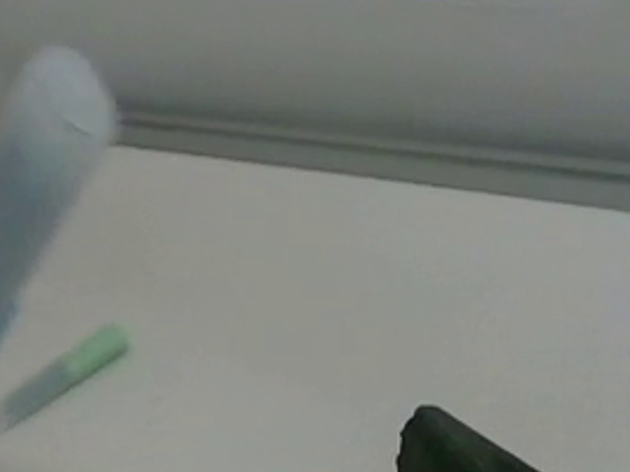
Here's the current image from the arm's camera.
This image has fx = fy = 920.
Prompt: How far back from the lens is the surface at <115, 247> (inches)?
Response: approximately 28.1 inches

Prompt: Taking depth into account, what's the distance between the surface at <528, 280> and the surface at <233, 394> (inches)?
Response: approximately 7.7 inches

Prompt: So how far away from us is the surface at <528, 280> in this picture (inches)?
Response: approximately 22.6 inches

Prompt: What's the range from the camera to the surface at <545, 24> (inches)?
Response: approximately 23.6 inches

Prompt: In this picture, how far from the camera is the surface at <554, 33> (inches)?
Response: approximately 23.8 inches

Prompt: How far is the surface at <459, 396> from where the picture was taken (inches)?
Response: approximately 21.0 inches

